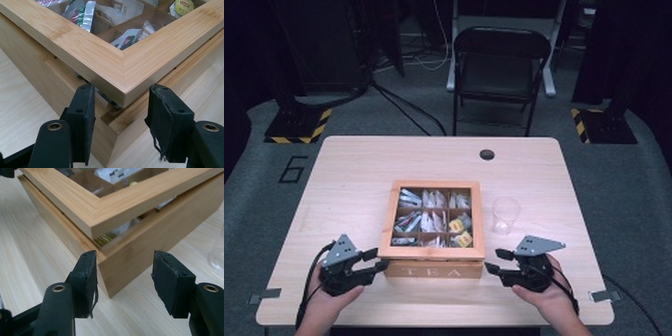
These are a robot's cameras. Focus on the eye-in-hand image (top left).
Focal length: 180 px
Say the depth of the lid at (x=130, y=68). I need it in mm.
It's roughly 92 mm from the lens.
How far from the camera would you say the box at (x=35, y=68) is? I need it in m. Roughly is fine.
0.17 m, roughly.
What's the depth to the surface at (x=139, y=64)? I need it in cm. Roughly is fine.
Depth: 9 cm.
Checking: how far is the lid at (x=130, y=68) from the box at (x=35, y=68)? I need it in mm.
Best guess: 115 mm.
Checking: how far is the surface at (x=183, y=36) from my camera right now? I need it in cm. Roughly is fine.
Close to 12 cm.
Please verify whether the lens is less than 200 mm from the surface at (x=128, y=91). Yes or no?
yes
